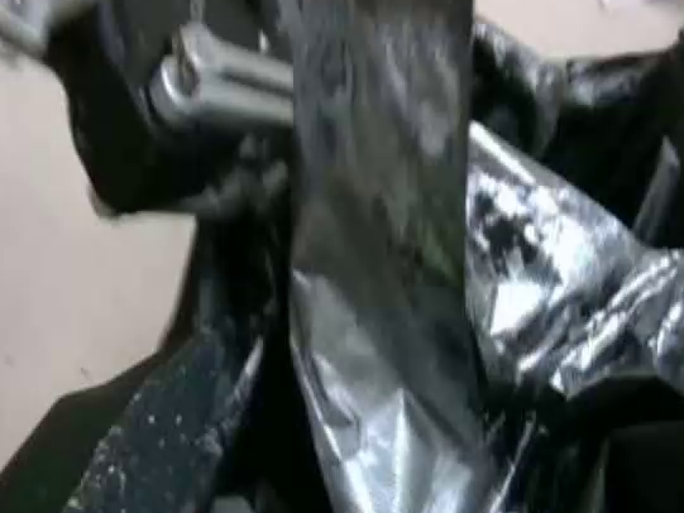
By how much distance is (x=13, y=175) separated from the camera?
1.409 feet

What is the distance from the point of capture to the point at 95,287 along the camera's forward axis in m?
0.398

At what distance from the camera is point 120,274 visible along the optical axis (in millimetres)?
387

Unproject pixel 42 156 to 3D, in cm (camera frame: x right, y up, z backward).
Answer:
(-18.5, 4.6, -41.3)

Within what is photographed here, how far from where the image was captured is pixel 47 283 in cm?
42.1

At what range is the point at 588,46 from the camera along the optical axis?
0.229m

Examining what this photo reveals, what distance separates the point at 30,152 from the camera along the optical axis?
0.419 metres

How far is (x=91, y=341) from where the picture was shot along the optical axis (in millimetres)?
404

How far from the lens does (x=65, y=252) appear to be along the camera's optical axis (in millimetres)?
411

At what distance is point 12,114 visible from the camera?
0.425m
